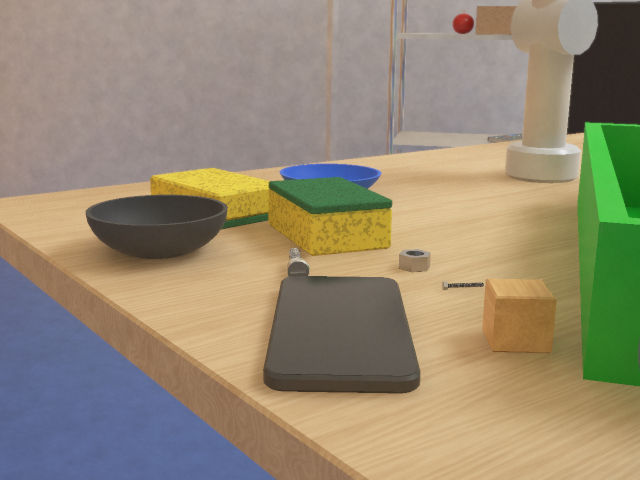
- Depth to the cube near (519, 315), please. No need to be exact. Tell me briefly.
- Close to 39 cm.
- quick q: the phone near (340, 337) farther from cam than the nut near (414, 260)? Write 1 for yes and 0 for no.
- 0
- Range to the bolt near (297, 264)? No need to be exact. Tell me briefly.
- Close to 50 cm.
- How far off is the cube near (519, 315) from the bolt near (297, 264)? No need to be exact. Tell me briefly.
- Somewhere around 16 cm.
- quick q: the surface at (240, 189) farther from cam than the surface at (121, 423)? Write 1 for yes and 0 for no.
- 0
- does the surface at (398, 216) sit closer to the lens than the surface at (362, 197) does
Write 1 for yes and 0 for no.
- 0
